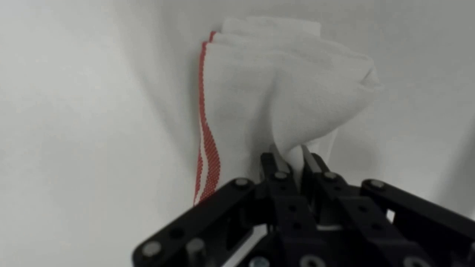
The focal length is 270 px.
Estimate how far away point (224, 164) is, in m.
0.173
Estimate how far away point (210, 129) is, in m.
0.170
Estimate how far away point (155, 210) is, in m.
0.222
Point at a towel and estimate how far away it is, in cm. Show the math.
Location: (287, 83)
Edge pixels: (198, 109), (356, 114)
Apparent size = sqrt((356 - 198)^2 + (114 - 109)^2) = 158 px
Physical size ≈ 9.1 cm
Depth = focal length * physical size / apparent size = 270 * 9.1 / 158 = 15.6 cm
